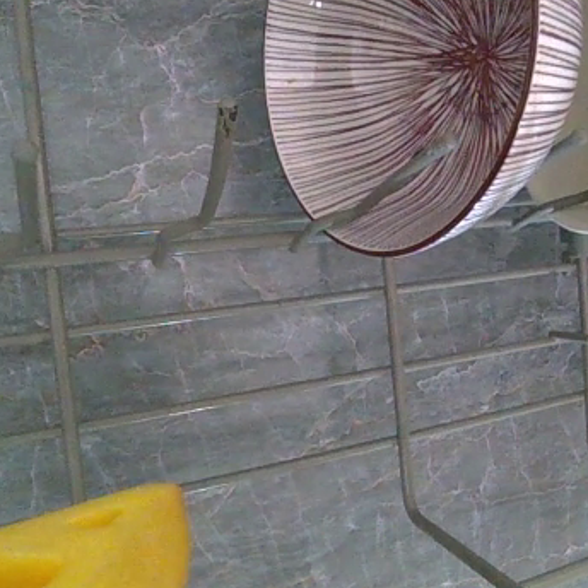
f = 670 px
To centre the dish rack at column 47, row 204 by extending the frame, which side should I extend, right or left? left
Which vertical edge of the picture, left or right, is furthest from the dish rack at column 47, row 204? right
